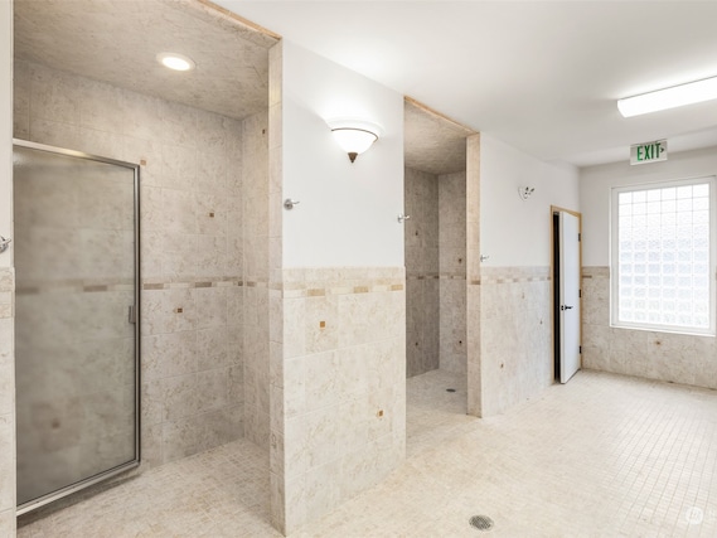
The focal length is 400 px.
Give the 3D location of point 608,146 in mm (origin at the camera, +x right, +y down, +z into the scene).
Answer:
(2426, -1187, 3805)

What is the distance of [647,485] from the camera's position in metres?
2.36

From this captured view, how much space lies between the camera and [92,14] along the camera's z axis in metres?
1.85

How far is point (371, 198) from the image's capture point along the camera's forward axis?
2462 millimetres

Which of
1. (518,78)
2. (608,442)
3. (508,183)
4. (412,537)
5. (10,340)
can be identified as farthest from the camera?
(508,183)

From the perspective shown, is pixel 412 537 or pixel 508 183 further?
pixel 508 183

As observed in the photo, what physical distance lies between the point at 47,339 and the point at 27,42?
1.51 m

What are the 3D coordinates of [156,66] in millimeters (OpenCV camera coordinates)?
(-1126, -1137, 2305)

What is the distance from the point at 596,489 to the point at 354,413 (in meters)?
1.52

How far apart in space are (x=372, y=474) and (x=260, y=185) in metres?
2.10

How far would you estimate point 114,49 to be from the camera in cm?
214

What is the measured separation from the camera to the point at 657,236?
4506 millimetres

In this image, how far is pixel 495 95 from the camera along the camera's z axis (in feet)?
8.78

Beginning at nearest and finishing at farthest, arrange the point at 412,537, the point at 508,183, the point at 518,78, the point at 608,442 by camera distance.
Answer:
the point at 412,537
the point at 518,78
the point at 608,442
the point at 508,183

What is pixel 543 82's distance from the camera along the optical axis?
97.1 inches

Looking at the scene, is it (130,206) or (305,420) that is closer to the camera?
(305,420)

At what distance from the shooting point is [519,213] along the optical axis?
3.92 meters

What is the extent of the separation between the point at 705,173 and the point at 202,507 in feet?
17.9

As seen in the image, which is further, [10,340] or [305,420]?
[305,420]

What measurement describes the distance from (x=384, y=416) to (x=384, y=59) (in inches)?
83.5

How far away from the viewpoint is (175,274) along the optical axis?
2811mm

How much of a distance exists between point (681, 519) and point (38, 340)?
348cm

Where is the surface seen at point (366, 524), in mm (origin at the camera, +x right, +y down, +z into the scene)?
(42, 1326, 2084)
